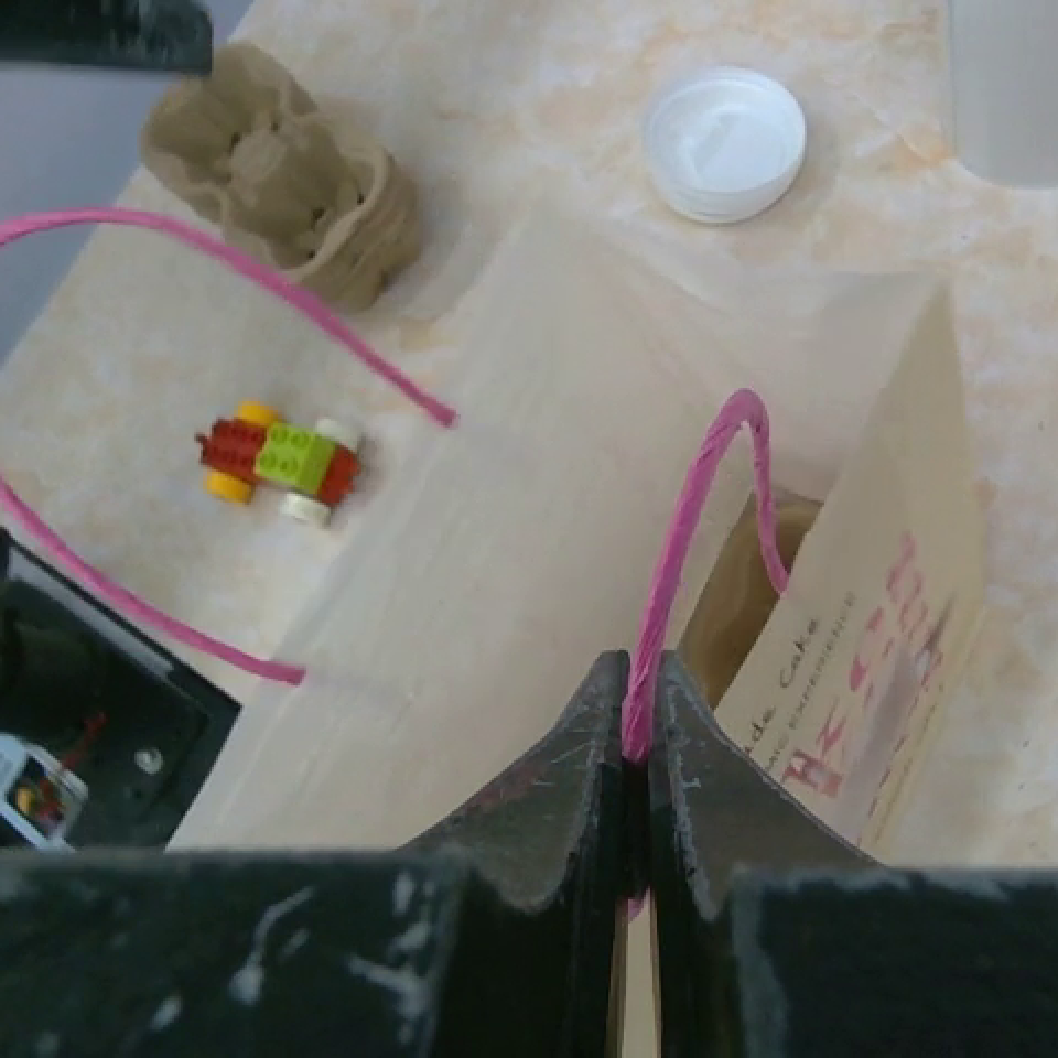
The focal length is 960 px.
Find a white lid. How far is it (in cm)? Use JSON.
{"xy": [726, 131], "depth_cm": 54.5}
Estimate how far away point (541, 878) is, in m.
0.068
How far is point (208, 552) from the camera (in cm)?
59.0
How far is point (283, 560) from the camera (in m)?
0.570
